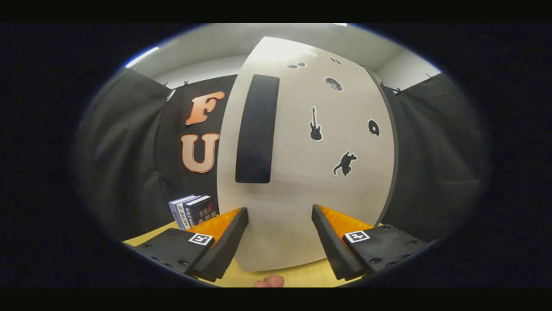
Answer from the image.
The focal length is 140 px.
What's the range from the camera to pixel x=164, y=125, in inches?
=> 35.0 inches
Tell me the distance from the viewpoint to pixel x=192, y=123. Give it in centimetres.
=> 85.5 centimetres
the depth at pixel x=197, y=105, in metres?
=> 0.861 metres
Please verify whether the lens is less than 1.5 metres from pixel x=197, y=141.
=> yes
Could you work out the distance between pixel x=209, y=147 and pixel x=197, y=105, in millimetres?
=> 418 millimetres
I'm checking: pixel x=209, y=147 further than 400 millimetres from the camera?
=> yes
